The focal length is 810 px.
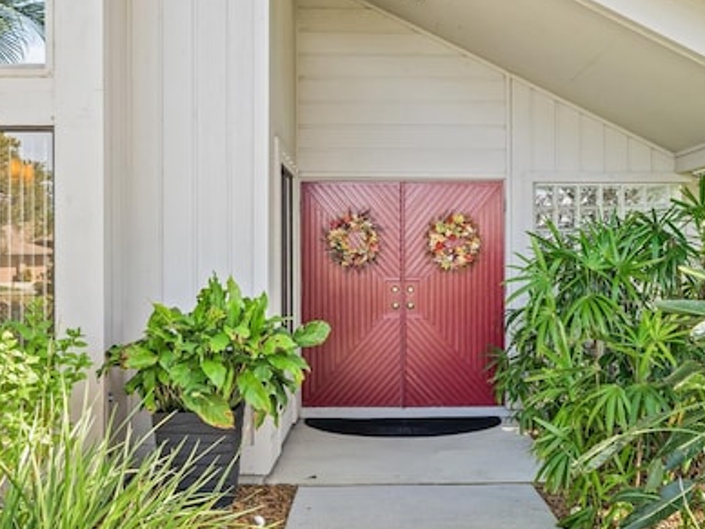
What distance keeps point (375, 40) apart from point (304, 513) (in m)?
4.41

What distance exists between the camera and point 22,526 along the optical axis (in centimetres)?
244

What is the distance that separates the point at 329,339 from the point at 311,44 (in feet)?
8.72

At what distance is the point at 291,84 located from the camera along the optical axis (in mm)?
6861

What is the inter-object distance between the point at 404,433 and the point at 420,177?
2278 mm

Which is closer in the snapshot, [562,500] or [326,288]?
[562,500]

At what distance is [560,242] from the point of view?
5.29 metres

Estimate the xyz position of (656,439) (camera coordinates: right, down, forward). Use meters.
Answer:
(1.60, 0.92, 4.15)

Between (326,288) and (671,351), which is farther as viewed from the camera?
(326,288)

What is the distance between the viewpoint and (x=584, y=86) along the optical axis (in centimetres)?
650

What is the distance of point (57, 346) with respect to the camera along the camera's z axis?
438 centimetres

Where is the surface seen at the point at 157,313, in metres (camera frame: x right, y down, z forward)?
(-1.08, 0.27, 4.55)

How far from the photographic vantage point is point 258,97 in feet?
16.9

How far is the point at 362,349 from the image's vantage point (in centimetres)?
740

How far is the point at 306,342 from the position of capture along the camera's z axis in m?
4.51

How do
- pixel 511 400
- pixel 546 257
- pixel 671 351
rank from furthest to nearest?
pixel 511 400, pixel 546 257, pixel 671 351

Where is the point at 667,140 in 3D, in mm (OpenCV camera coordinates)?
(2723, -1068, 6800)

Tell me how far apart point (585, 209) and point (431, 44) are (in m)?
2.05

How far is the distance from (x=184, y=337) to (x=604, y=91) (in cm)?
397

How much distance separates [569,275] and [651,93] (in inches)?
72.2

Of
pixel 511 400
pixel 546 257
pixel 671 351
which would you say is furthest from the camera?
pixel 511 400

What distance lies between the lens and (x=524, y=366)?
21.8 ft

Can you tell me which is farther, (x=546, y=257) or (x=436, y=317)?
(x=436, y=317)
